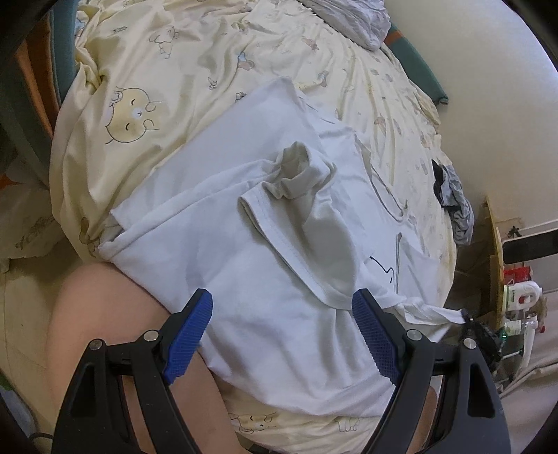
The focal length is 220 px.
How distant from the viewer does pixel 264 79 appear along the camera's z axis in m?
0.24

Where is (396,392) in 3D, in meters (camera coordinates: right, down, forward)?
(0.036, 0.049, 0.045)

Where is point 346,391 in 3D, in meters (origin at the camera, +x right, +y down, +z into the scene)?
(0.088, 0.203, 0.211)

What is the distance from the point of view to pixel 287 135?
0.759ft

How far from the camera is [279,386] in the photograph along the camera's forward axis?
0.17m

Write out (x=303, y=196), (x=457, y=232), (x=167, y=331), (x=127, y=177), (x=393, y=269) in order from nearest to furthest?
1. (x=167, y=331)
2. (x=127, y=177)
3. (x=303, y=196)
4. (x=393, y=269)
5. (x=457, y=232)

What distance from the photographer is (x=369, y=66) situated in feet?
1.79

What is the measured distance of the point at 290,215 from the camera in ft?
0.67

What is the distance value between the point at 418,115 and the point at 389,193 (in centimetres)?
73.9

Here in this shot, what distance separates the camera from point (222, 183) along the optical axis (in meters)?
0.17

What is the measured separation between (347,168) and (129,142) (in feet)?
0.88

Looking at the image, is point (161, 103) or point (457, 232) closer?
point (161, 103)

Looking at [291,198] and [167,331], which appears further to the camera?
[291,198]

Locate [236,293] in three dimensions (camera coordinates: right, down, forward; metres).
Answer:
(-0.032, 0.047, 0.163)

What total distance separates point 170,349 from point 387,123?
60.4cm

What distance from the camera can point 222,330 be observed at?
0.485ft

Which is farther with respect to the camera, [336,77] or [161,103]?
[336,77]

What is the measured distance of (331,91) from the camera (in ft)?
1.07

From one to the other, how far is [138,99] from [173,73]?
0.06 m

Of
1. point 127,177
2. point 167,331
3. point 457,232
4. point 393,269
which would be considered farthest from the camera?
point 457,232

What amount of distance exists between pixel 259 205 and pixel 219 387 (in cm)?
16.9

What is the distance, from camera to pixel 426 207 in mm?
487

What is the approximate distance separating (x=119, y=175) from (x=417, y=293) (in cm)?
51.1
